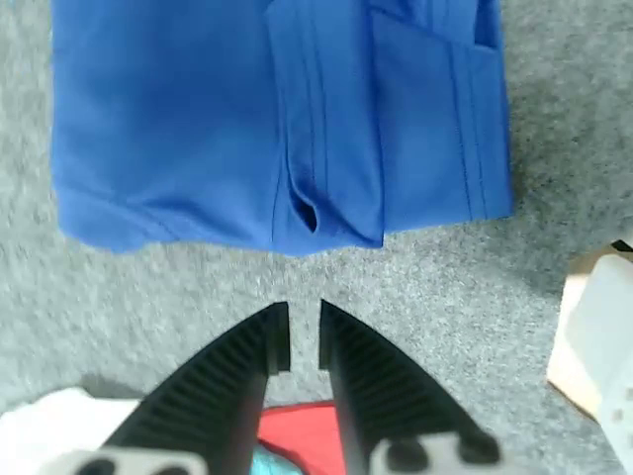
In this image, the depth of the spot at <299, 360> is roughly 25cm.
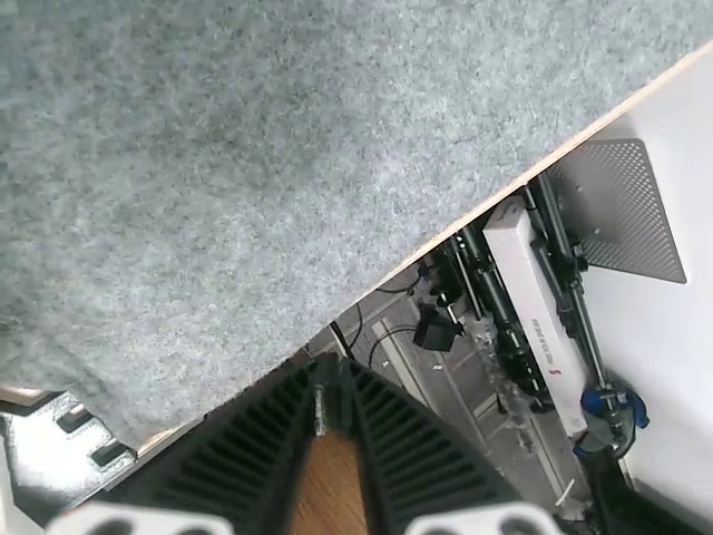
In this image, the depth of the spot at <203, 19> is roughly 16cm.
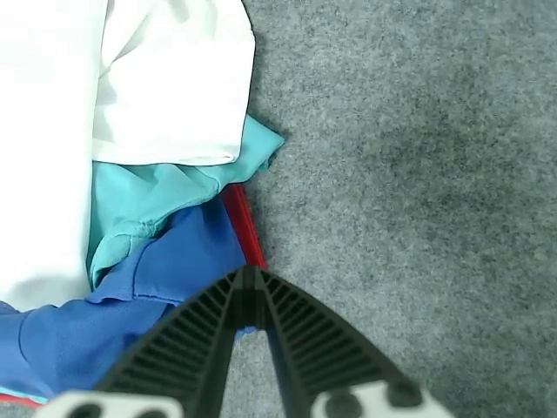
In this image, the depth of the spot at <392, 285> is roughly 26cm.
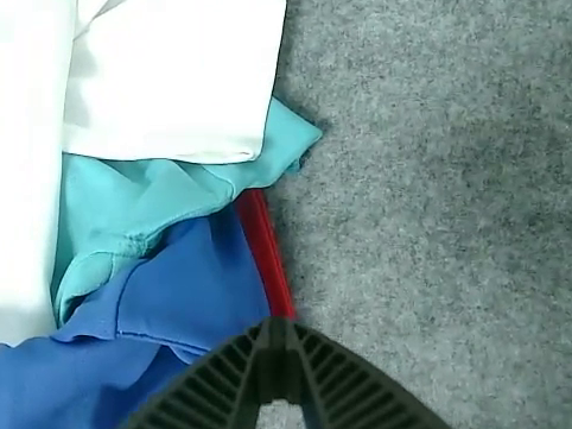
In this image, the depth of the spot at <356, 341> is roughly 26cm.
